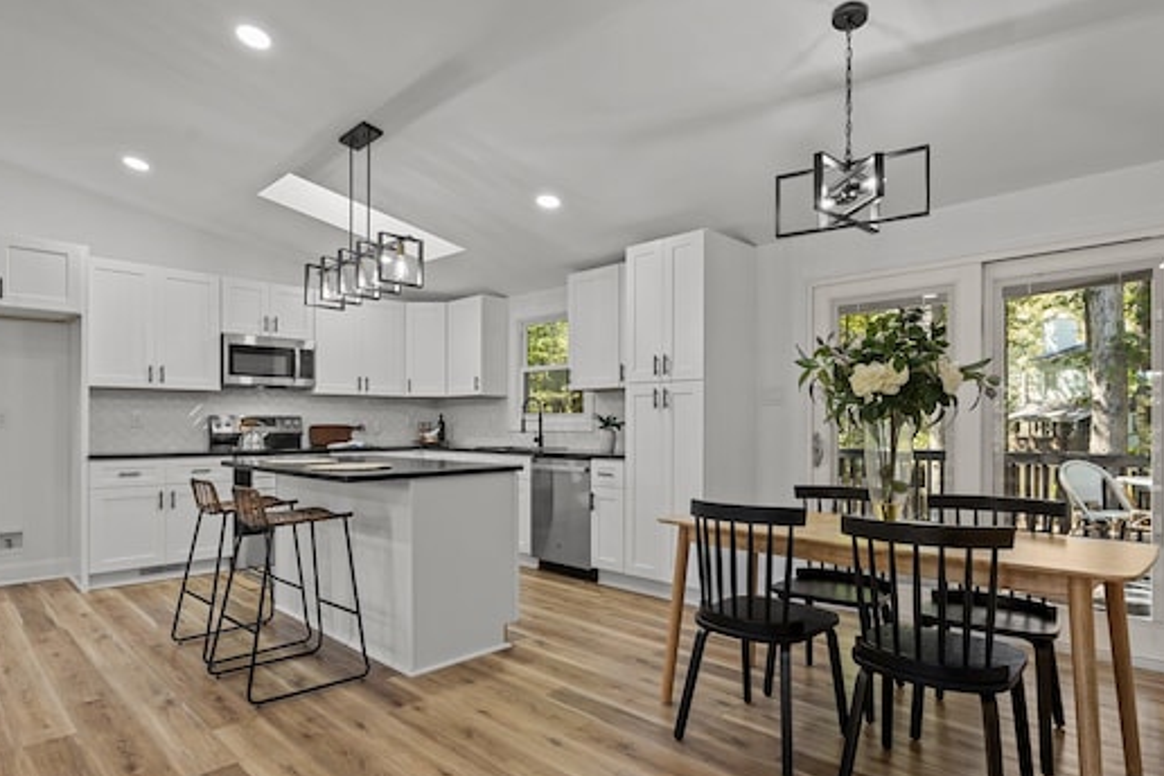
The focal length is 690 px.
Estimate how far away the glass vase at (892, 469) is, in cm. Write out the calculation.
Opposite edges: (889, 419), (889, 520)
Physical size: about 35.0 cm
Size in pixels = 520 - 419 = 101 px
Distance = focal length * physical size / size in pixels = 690 * 35.0 / 101 = 239.1 cm
